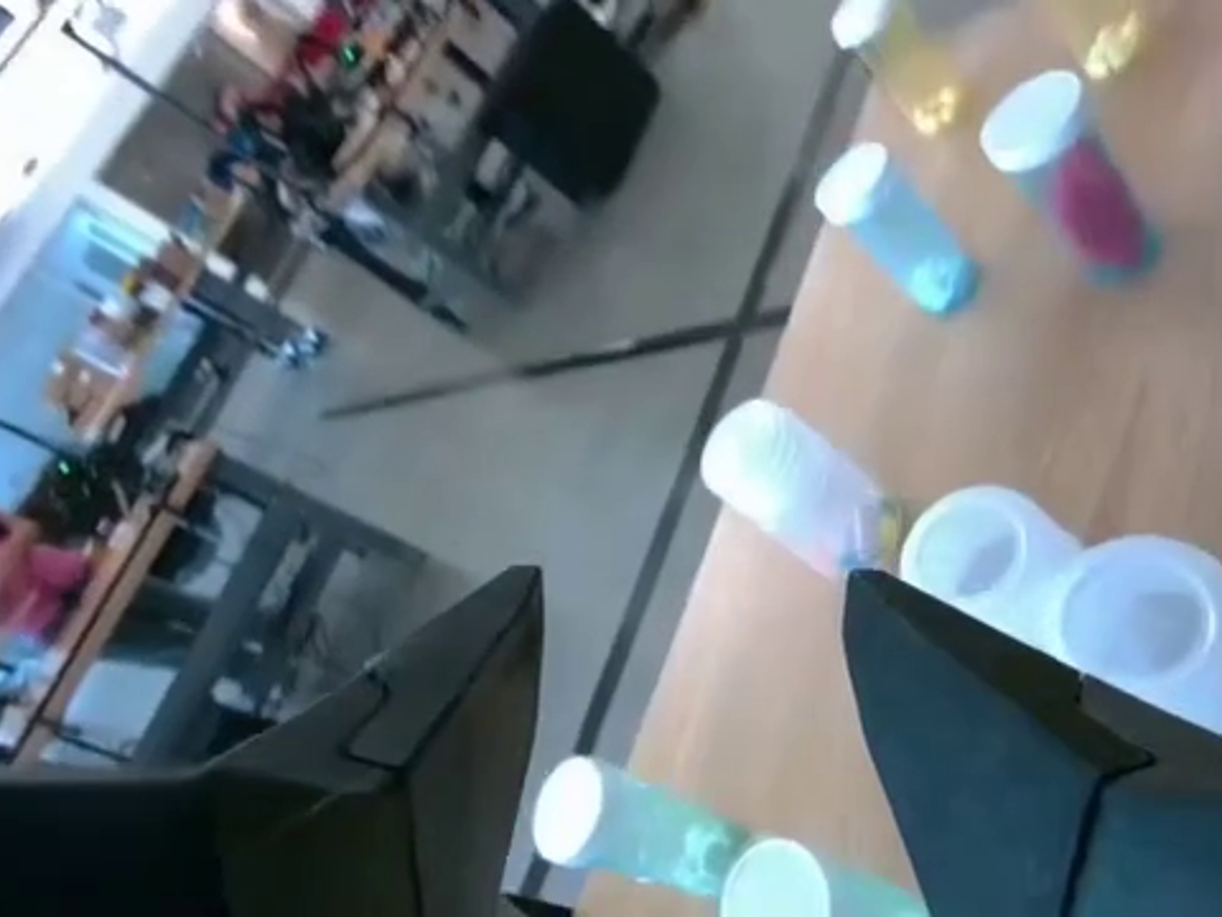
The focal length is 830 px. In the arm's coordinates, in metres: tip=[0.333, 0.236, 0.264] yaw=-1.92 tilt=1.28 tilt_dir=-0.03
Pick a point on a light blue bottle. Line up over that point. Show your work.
Light blue bottle: at (869, 202)
Spot straight below the gripper: (1130, 857)
Offset right in the image ≈ 0.021 m (measured in the arm's xy plane; from this camera angle, the point appears left of the landing spot)
Offset up in the image ≈ 0.171 m
Image right, in the arm's axes = (cos(yaw), sin(yaw)) = (cos(-1.92), sin(-1.92)) = (-0.342, -0.940)
Image up, in the arm's axes = (-sin(yaw), cos(yaw)) = (0.940, -0.342)
Move = offset right × image right + offset up × image up = 0.021 × (-0.342, -0.940) + 0.171 × (0.940, -0.342) = (0.154, -0.078) m
Target = tip + move = (0.333, 0.236) + (0.154, -0.078) = (0.487, 0.158) m
Distance to move = √(0.154² + (-0.078)²) = 0.173 m
Lined up before the move (within 0.02 m)? 0.173 ≥ 0.02, so no
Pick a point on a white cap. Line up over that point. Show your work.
White cap: at (1032, 126)
Spot straight below the gripper: (1130, 857)
Offset right in the image ≈ 0.066 m (measured in the arm's xy plane; from this camera angle, the point appears left of the landing spot)
Offset up in the image ≈ 0.148 m
Image right, in the arm's axes = (cos(yaw), sin(yaw)) = (cos(-1.92), sin(-1.92)) = (-0.342, -0.940)
Image up, in the arm's axes = (-sin(yaw), cos(yaw)) = (0.940, -0.342)
Move = offset right × image right + offset up × image up = 0.066 × (-0.342, -0.940) + 0.148 × (0.940, -0.342) = (0.117, -0.113) m
Target = tip + move = (0.333, 0.236) + (0.117, -0.113) = (0.450, 0.123) m
Distance to move = √(0.117² + (-0.113)²) = 0.163 m
Lined up before the move (within 0.02 m)? 0.163 ≥ 0.02, so no
